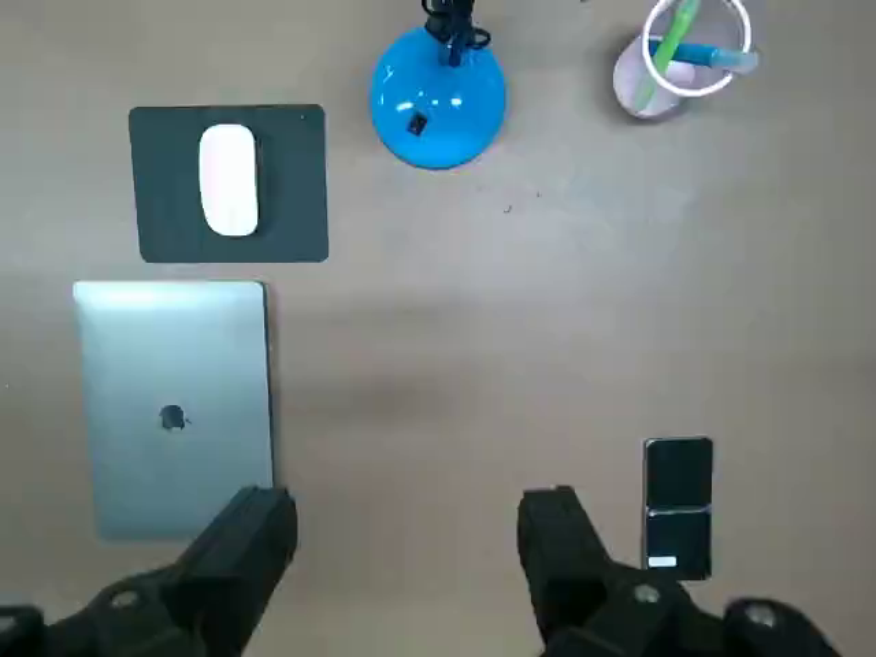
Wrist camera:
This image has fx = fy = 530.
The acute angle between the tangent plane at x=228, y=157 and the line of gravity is 87°.
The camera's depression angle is 82°.
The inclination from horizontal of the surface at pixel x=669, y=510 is 0°.
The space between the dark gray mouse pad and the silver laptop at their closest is 0.02 metres.
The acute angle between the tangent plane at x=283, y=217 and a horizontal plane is 1°.
